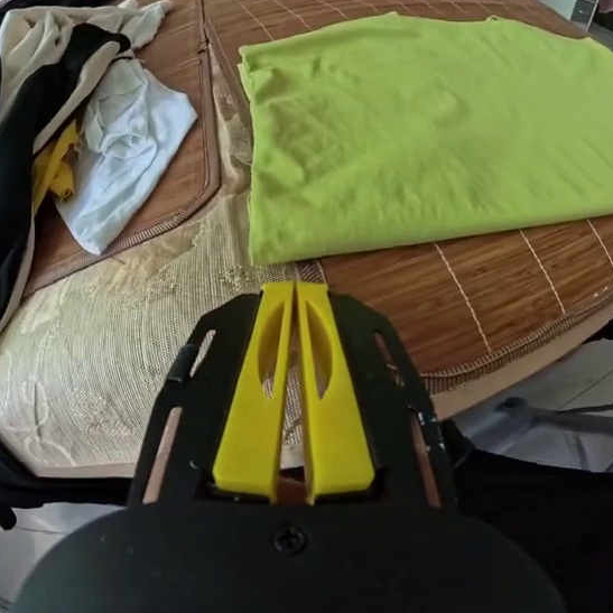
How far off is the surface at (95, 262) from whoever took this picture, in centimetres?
24.2 cm
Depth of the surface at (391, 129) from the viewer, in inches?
9.6 in
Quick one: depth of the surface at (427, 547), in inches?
1.8 in
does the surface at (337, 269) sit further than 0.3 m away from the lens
no
